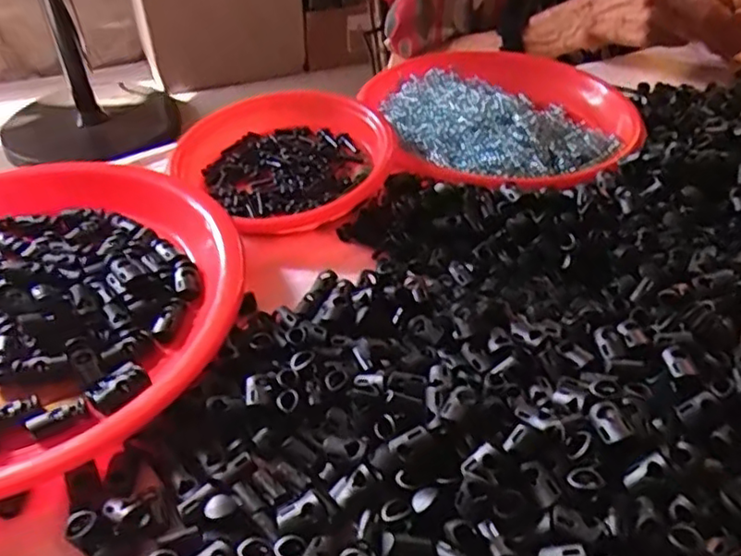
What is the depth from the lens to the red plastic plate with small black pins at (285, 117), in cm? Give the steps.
Opposite edges: (168, 170), (394, 142)
Actual size across the view ≈ 17.3 cm
Size in pixels = √((394 - 168)² + (170 - 142)²) = 228 px
Focal length ≈ 620 px
Distance = focal length · actual size / size in pixels = 620 · 17.3 / 228 = 47.0 cm
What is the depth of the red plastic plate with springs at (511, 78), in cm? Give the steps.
Opposite edges: (363, 104), (635, 106)
Actual size across the view ≈ 23.2 cm
Size in pixels = √((635 - 363)² + (106 - 104)²) = 272 px
Distance = focal length · actual size / size in pixels = 620 · 23.2 / 272 = 52.9 cm
